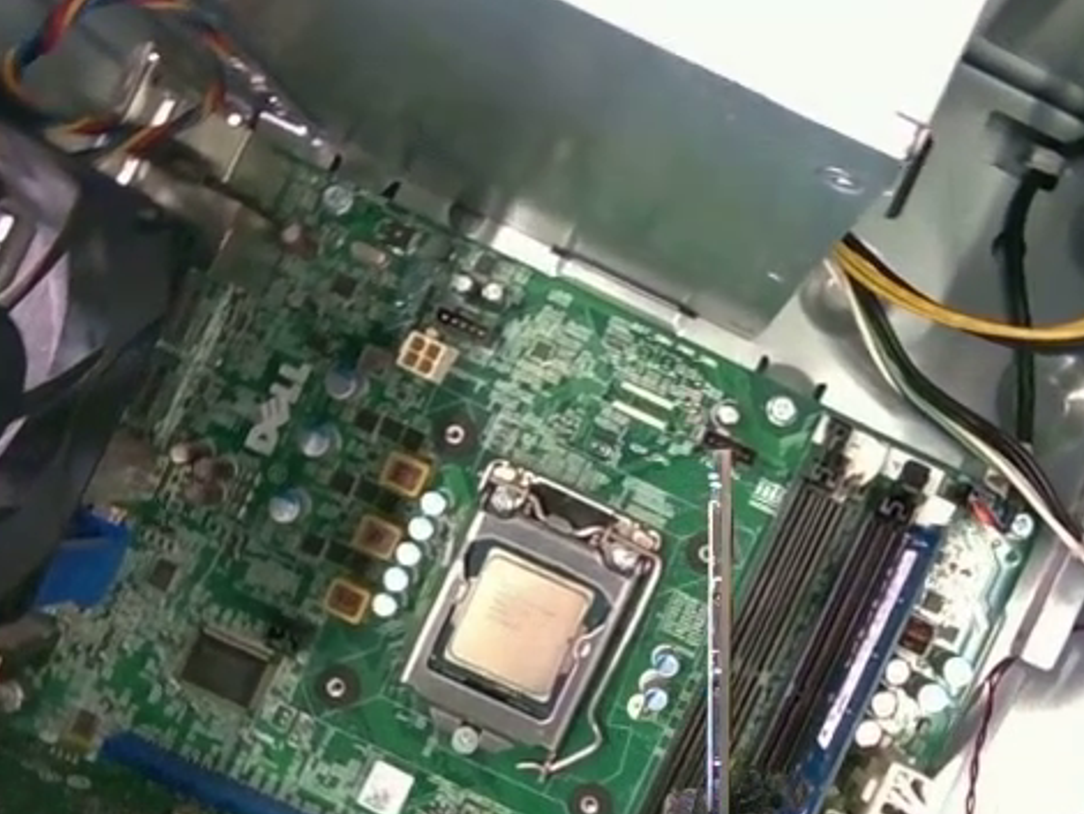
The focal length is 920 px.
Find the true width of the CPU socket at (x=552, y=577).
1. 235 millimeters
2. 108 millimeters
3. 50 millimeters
3.
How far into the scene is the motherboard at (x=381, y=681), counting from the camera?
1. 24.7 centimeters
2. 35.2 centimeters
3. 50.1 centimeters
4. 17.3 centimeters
1.
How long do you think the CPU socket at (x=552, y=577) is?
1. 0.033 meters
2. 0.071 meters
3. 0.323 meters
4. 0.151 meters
2.
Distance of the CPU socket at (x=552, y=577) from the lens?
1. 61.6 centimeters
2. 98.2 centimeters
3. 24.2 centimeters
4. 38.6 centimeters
3.
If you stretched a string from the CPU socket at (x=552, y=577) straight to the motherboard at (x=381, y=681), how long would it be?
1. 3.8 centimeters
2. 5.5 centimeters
2.
